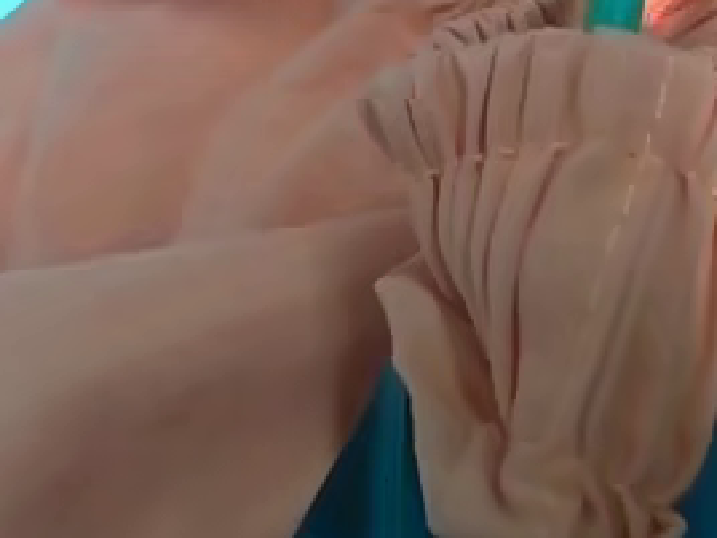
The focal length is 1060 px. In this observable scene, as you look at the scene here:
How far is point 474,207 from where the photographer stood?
0.072m

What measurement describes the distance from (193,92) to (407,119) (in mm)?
52

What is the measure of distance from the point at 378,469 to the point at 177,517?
0.023m

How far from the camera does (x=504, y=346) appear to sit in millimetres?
68

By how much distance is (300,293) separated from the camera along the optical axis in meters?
0.092

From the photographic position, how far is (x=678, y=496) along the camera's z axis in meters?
0.067

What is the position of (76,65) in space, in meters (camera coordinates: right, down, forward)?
(-0.033, -0.024, 0.125)

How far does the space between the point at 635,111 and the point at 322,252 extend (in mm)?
33

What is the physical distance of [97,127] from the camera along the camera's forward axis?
11.9cm

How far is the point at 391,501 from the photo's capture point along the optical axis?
68 mm

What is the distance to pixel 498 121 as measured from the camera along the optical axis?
73mm

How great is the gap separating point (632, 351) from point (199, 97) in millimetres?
71

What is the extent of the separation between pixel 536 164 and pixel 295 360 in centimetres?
2.9

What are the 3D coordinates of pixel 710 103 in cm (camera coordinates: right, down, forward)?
(2.4, -1.1, 7.0)

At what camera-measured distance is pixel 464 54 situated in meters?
0.076

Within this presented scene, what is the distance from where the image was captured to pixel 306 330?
90 millimetres

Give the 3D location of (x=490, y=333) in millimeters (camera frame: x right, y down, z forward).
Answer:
(9, 4, 69)
